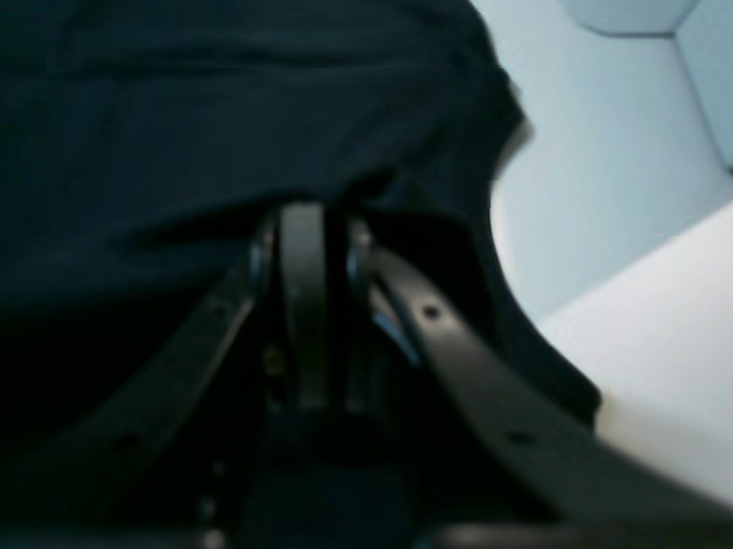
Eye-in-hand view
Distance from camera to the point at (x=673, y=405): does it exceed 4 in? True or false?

True.

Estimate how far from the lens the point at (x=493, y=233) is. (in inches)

9.7 in.

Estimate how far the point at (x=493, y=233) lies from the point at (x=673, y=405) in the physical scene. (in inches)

4.3 in.

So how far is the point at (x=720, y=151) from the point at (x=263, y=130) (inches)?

9.8 in.

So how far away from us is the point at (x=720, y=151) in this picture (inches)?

10.9 in.

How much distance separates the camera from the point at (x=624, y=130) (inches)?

11.0 in.

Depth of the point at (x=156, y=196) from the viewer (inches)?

9.1 in.

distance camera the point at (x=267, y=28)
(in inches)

10.9 in.

